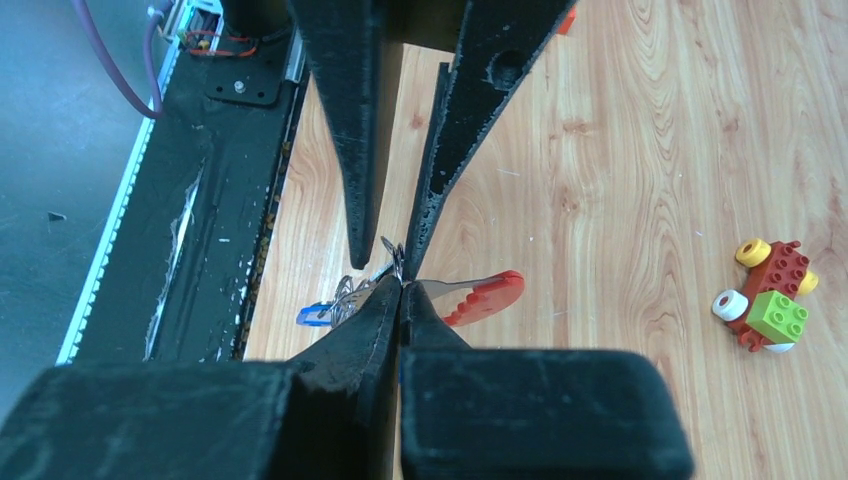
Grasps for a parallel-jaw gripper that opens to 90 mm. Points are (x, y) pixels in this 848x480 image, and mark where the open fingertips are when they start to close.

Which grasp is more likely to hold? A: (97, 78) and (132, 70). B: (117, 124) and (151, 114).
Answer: A

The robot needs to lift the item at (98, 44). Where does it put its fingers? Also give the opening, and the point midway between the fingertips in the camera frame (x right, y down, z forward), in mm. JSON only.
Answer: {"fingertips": [[94, 78], [135, 66]], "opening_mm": 30, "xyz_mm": [-234, -126, 326]}

